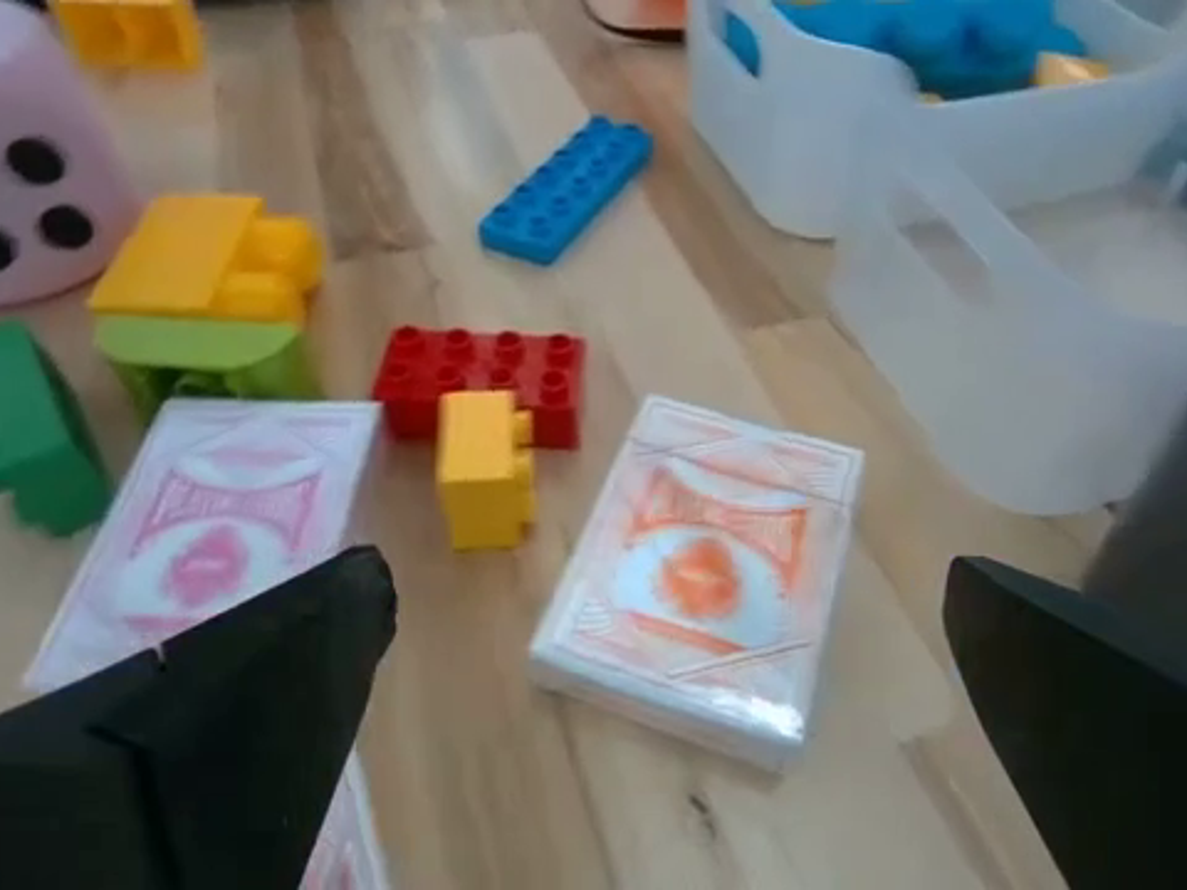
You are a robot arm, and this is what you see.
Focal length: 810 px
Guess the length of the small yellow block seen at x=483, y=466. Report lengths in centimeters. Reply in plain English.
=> The true length of the small yellow block seen at x=483, y=466, not its pixel size, is 4.3 cm.
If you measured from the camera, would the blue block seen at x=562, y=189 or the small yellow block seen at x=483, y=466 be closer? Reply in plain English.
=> Comparing how far the blue block seen at x=562, y=189 and the small yellow block seen at x=483, y=466 are from the camera, the nearer is the small yellow block.
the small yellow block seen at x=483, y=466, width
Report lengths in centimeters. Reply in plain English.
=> The small yellow block seen at x=483, y=466 is roughly 2.5 cm across.
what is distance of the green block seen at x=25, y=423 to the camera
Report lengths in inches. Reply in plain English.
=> In camera coordinates, the green block seen at x=25, y=423 has a depth of 8.6 in.
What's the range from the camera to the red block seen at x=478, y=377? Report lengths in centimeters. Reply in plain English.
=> The range from the camera to the red block seen at x=478, y=377 is 24.8 cm.
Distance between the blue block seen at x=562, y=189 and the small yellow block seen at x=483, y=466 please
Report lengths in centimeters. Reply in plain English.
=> Going straight from the blue block seen at x=562, y=189 to the small yellow block seen at x=483, y=466 covers 16.7 cm.
